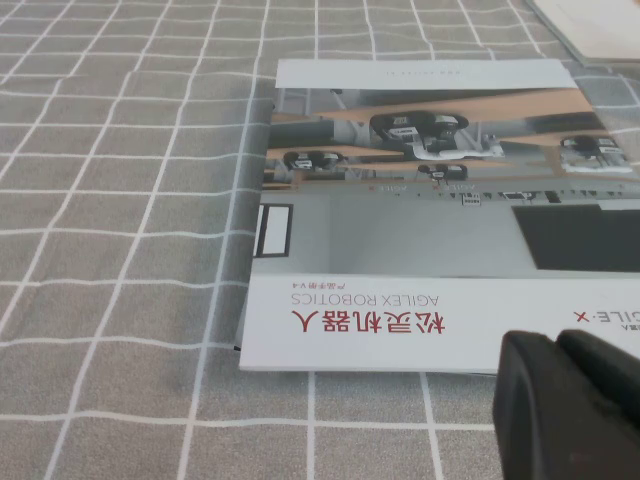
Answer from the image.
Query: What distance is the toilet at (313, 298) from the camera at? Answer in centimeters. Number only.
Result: No toilet in view.
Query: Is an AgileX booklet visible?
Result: Yes.
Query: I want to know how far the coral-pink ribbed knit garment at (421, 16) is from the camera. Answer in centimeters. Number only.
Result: Not in view.
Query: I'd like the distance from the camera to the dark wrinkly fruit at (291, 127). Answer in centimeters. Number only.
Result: Not in frame.
